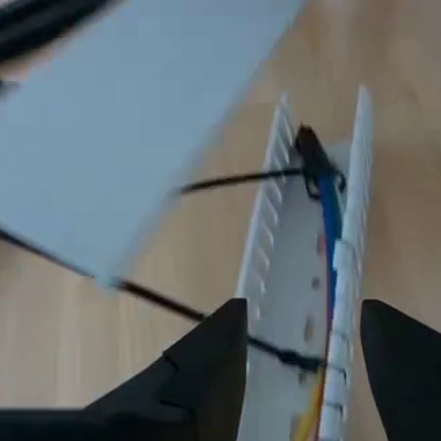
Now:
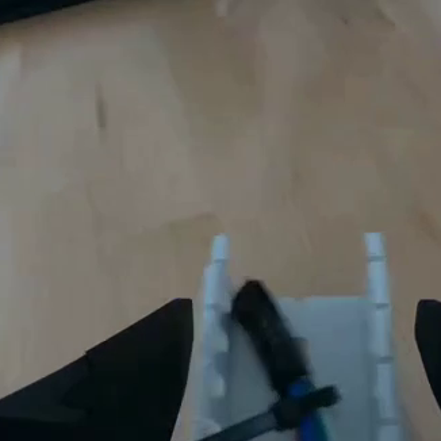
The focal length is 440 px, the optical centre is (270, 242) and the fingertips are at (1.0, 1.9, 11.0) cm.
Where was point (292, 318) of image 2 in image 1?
[326, 145]
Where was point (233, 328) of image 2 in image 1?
[292, 151]
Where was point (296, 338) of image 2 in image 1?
[326, 153]
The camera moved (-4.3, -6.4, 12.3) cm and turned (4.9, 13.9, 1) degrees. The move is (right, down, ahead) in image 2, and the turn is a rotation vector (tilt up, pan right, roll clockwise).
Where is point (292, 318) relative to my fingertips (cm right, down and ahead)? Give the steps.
In image 1: (326, 145)
Lens distortion: small
With the camera's turn undone = (326, 145) rotated by (-4.9, -13.9, -1) degrees = (217, 184)
Parallax in y = 184 - 318 = -134 px
Pixels from centre = 184 - 242 = -58 px
Depth = (focal length × move down - pixels from centre × move ahead) / parallax = (440 × (-6.4) - (-58) × 12.3) / (-134) = (-2816 - (-713.4)) / (-134) = -2102.6 / (-134) = 15.7 cm
Right of the camera = (x - centre x) × depth / focal length = (292 - 270) × 15.7 / 440 = 0.8 cm
Down from the camera = (y - centre y) × depth / focal length = (318 - 242) × 15.7 / 440 = 2.7 cm
Offset = (right, down, depth) - fingertips = (0.8, 2.7, 15.7) - (1.0, 1.9, 11.0) = (-0.2, 0.8, 4.7) cm
Would the fingertips close on that exact spot? no
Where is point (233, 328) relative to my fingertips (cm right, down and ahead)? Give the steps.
In image 1: (292, 151)
Lens distortion: small
With the camera's turn undone = (292, 151) rotated by (-4.9, -13.9, -1) degrees = (183, 189)
Parallax in y = 189 - 328 = -139 px
Pixels from centre = 189 - 242 = -53 px
Depth = (focal length × move down - pixels from centre × move ahead) / parallax = (440 × (-6.4) - (-53) × 12.3) / (-139) = (-2816 - (-651.9)) / (-139) = -2164.1 / (-139) = 15.6 cm
Right of the camera = (x - centre x) × depth / focal length = (233 - 270) × 15.6 / 440 = -1.3 cm
Down from the camera = (y - centre y) × depth / focal length = (328 - 242) × 15.6 / 440 = 3.0 cm
Offset = (right, down, depth) - fingertips = (-1.3, 3.0, 15.6) - (1.0, 1.9, 11.0) = (-2.3, 1.1, 4.6) cm
Would the fingertips close on that exact spot? no
